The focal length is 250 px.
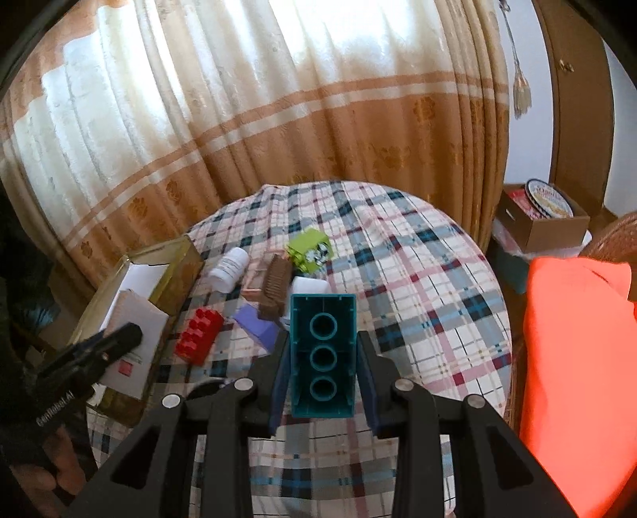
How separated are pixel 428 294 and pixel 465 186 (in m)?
0.62

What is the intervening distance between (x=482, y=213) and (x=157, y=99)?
1.08 metres

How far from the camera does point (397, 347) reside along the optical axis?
0.18 m

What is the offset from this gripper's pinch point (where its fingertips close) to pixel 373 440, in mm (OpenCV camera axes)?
(33, 73, 2)

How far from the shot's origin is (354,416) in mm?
149

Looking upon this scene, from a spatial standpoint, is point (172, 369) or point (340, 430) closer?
point (340, 430)

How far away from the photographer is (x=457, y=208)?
67.8 centimetres

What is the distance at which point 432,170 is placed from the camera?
68.7 cm

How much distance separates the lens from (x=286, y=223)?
378 mm

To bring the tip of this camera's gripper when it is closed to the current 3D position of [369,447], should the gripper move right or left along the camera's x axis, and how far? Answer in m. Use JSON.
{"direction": "right", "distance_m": 0.031}

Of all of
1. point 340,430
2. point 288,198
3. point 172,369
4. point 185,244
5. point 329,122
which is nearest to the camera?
point 340,430

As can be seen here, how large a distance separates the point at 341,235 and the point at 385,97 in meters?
0.49

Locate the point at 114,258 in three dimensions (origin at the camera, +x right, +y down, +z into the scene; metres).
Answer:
(-0.891, -0.070, 0.777)

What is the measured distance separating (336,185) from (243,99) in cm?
34.5

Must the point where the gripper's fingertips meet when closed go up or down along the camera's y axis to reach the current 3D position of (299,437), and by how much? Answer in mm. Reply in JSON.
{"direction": "down", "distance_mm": 81}

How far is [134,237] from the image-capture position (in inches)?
25.87

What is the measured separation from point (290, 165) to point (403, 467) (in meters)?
0.64

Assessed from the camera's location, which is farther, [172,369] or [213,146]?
[213,146]

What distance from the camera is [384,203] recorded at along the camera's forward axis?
330 millimetres

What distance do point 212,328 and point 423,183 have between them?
75.1cm

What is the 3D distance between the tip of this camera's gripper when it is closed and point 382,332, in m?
0.08

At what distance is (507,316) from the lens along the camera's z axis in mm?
163

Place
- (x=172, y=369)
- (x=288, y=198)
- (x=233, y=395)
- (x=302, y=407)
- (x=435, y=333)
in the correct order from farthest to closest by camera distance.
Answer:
(x=288, y=198) → (x=172, y=369) → (x=435, y=333) → (x=302, y=407) → (x=233, y=395)

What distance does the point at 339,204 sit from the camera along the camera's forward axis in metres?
0.36

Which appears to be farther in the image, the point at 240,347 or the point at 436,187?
the point at 436,187

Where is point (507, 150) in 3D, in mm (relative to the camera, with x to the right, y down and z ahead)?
(597, -397, 536)

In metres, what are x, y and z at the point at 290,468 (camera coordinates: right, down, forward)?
(-0.022, 0.134, 0.129)
